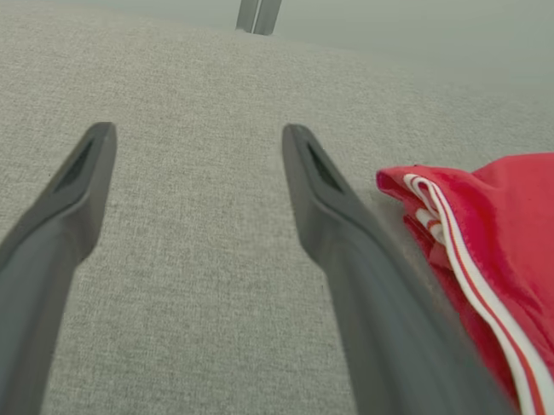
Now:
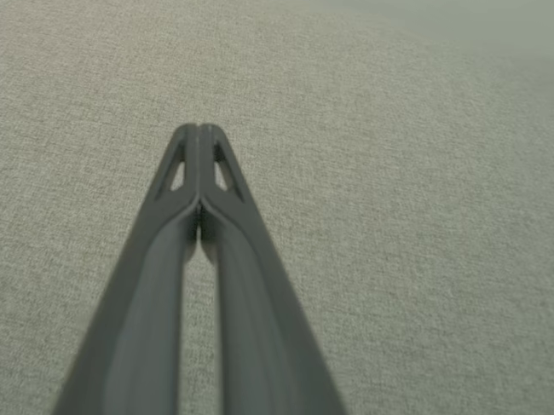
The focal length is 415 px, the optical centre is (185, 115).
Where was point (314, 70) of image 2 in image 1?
[260, 111]
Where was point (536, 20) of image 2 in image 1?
[490, 38]
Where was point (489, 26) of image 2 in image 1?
[446, 47]
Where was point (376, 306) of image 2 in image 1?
[315, 361]
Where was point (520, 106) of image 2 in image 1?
[465, 133]
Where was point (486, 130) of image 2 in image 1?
[430, 162]
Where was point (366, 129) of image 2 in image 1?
hidden
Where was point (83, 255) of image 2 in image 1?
hidden
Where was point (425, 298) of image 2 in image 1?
hidden
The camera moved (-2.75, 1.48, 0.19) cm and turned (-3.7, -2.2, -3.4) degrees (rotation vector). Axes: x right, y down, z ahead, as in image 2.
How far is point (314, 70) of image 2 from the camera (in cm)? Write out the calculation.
In image 1: (260, 111)
Lens distortion: small
Corrected for the turn = (260, 111) rotated by (3.7, 2.2, 3.4) degrees = (278, 89)
Disparity in x = 278 − 314 = -36 px
Pixels from centre = 278 − 185 = 93 px
Depth = (focal length × move right − pixels from centre × move ahead) ÷ disparity = (415 × (-2.75) − 93 × 0.19) ÷ (-36) = (-1141.25 − 17.67) ÷ (-36) = -1158.92 ÷ (-36) = 32.2 cm
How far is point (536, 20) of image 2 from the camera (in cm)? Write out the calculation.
In image 1: (490, 38)
Lens distortion: too large to triangulate
Estimated depth ≈ 75.2 cm
